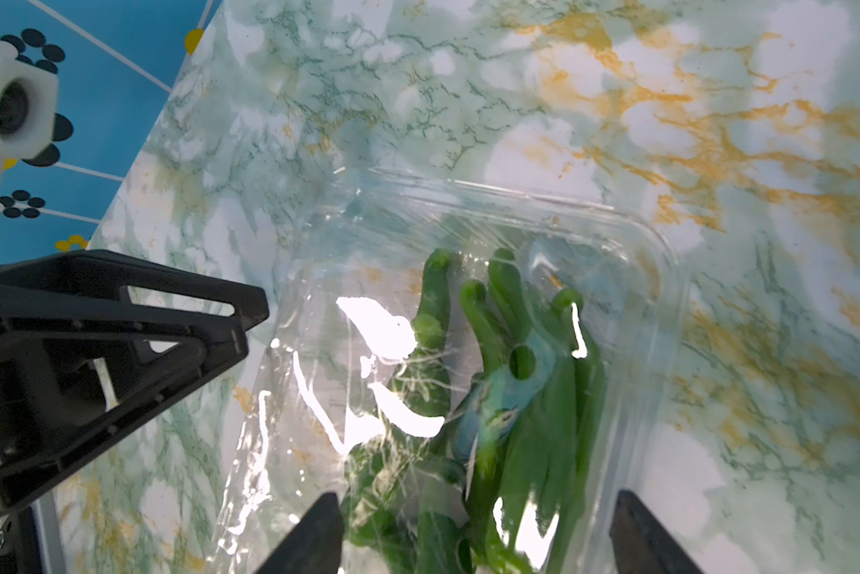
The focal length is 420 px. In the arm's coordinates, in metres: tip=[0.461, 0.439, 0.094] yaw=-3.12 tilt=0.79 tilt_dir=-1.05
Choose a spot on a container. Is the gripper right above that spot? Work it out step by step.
Container: at (477, 486)
Where the gripper would land: (522, 478)
Offset right in the picture: about -0.016 m
Offset up in the picture: about -0.005 m
Picture right, in the arm's axes = (cos(yaw), sin(yaw)) = (cos(-3.12), sin(-3.12)) = (-1.000, -0.022)
Picture up, in the arm's axes = (-sin(yaw), cos(yaw)) = (0.022, -1.000)
Move = offset right * picture right + offset up * picture up = -0.016 * (-1.000, -0.022) + (-0.005) * (0.022, -1.000) = (0.016, 0.005) m
Target = tip + move = (0.461, 0.439) + (0.016, 0.005) = (0.477, 0.444) m
Length of the move = sqrt(0.016^2 + 0.005^2) = 0.017 m
Lined up (within 0.02 m)? 0.017 < 0.02, so yes
